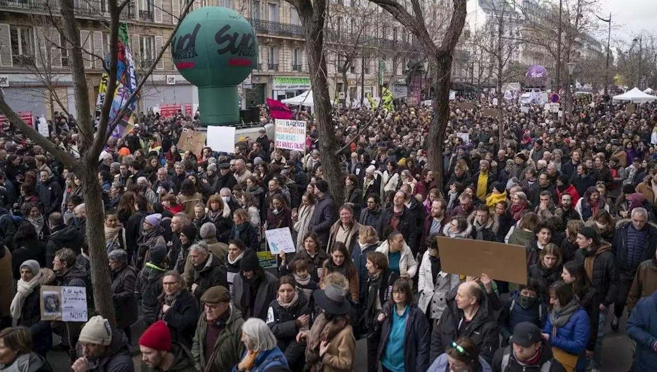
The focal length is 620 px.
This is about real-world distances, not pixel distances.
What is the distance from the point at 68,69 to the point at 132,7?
6.47 metres

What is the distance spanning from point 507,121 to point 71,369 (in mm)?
26141

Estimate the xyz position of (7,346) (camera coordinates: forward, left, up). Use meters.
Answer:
(4.48, 2.33, -1.17)

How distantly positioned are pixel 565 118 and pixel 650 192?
19.2 meters

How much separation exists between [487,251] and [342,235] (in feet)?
8.86

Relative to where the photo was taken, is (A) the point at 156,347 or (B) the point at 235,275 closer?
(A) the point at 156,347

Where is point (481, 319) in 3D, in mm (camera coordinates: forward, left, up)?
(4941, -1225, -1070)

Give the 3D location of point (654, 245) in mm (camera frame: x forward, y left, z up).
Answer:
(7078, -3741, -678)

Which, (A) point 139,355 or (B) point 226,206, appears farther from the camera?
(B) point 226,206

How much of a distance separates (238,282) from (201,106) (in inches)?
650

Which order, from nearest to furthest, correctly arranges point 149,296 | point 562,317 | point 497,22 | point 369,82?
point 562,317 < point 149,296 < point 497,22 < point 369,82

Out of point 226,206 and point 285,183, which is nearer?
point 226,206

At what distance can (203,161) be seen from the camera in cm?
1435

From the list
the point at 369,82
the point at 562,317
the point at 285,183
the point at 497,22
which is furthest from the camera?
the point at 369,82

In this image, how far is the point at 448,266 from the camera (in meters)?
5.51

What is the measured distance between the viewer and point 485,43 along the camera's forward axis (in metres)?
43.5

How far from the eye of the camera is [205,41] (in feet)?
62.5

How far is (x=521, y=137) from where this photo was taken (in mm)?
24062

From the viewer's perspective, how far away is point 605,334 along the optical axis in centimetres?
763

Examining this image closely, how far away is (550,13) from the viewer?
36562 mm

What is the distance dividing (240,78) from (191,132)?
476 cm

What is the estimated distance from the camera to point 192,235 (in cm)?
690

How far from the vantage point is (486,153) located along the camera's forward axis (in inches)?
550
